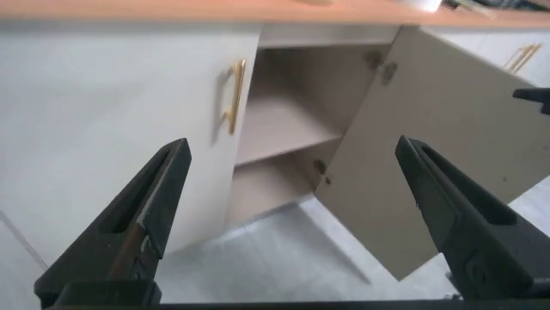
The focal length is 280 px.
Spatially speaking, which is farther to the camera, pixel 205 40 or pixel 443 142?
pixel 443 142

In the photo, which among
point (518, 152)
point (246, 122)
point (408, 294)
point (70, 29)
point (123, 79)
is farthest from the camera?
point (408, 294)

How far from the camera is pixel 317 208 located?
111.9 centimetres

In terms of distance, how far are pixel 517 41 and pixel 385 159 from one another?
0.73 m

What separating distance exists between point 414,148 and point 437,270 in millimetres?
1223

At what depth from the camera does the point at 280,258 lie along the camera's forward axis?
94.9 cm

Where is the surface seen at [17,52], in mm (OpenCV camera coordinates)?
(-260, -104, 276)

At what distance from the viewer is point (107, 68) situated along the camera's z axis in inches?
13.17

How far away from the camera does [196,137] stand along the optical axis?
50.5 centimetres

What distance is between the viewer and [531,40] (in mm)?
1022

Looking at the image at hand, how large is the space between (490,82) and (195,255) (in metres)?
0.88

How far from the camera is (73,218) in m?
0.48

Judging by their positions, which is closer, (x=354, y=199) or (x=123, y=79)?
(x=123, y=79)

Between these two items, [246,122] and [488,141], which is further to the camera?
[246,122]

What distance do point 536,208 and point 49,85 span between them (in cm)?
198.9

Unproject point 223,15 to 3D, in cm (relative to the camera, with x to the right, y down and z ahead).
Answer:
(-6.6, -18.1, 35.5)

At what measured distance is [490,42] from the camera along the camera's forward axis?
2.854 ft

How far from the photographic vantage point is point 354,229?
0.91m

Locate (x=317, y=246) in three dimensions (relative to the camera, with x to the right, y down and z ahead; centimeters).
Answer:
(15.3, 32.7, 101.3)

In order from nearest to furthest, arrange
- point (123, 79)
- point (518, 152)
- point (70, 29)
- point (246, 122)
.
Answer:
point (70, 29), point (123, 79), point (518, 152), point (246, 122)

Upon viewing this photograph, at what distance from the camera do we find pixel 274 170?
1030 mm

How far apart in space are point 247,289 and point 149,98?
68.7 cm

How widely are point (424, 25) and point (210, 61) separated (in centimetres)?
50.1
